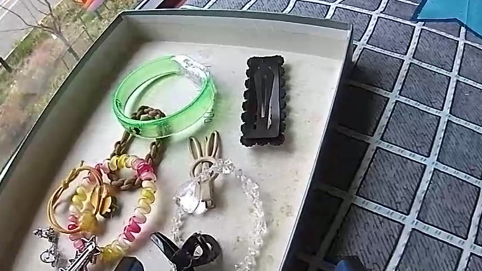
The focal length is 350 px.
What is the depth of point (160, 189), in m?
0.218
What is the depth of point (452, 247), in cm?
16.5
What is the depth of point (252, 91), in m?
0.236
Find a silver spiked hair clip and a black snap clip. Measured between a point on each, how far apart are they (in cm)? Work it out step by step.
Silver spiked hair clip: at (78, 261), depth ≈ 19.1 cm
Black snap clip: at (265, 109), depth ≈ 22.6 cm
Offset across the image ≈ 15.0 cm
Depth offset = 22.6 - 19.1 = 3.5 cm
Straight-line distance = √(offset across the image² + depth offset²) = √(15.0² + 3.5²) = 15.4 cm
